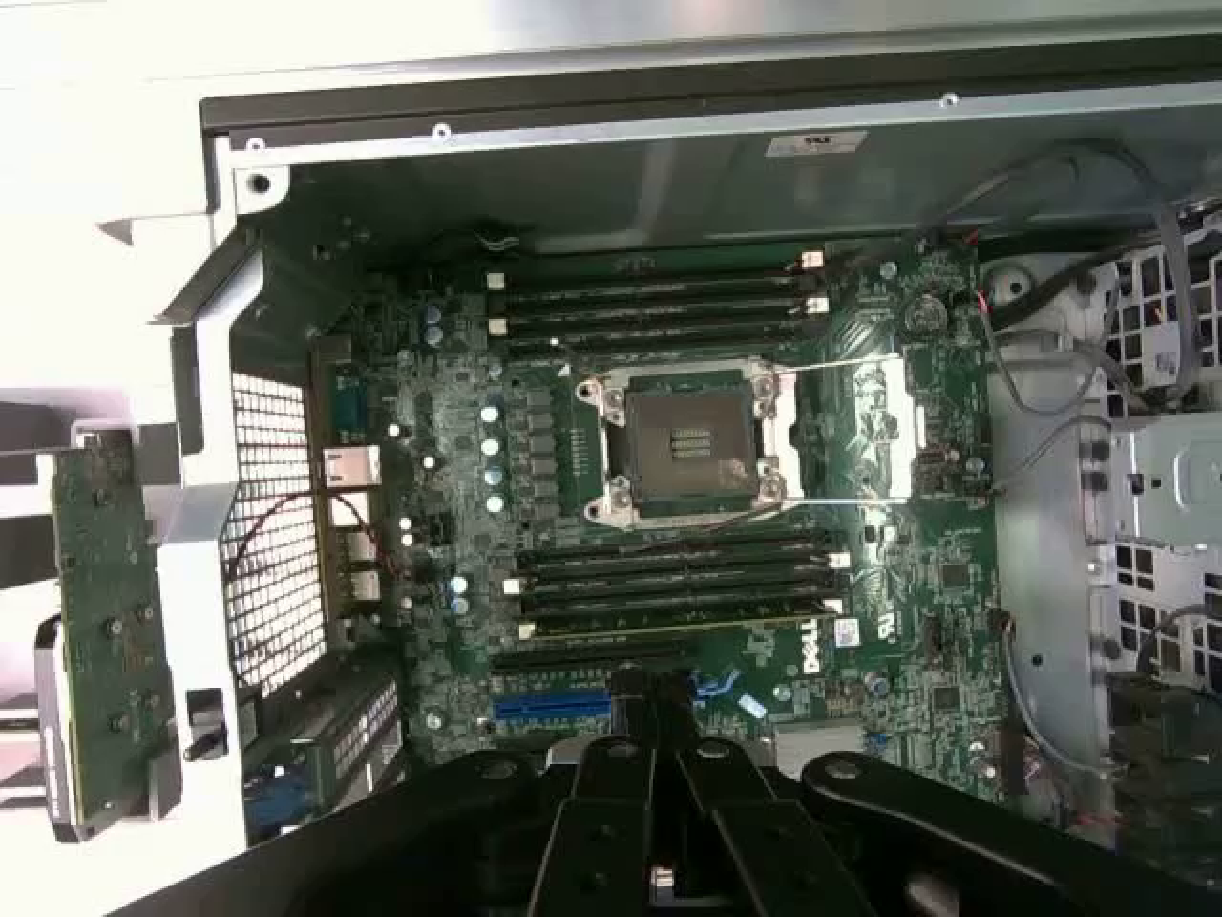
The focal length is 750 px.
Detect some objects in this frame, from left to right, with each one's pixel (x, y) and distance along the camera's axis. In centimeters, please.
1. green circuit board: [109, 654], 30.7 cm
2. green circuit board: [757, 474], 34.9 cm

